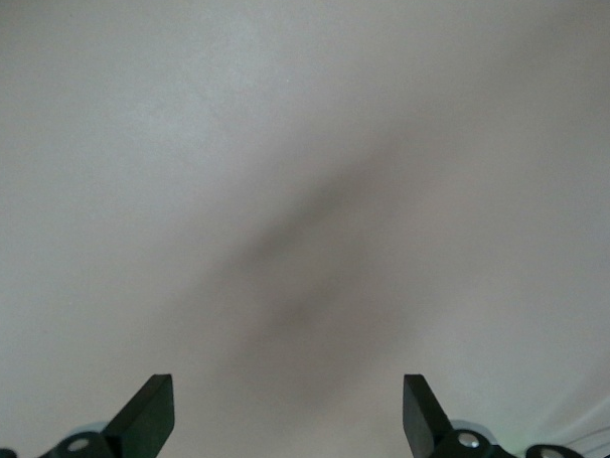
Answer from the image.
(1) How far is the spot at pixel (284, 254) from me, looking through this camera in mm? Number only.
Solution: 471
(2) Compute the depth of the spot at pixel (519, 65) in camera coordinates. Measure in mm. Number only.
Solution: 452
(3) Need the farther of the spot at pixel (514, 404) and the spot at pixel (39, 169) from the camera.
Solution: spot at pixel (514, 404)
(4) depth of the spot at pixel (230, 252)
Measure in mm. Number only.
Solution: 461
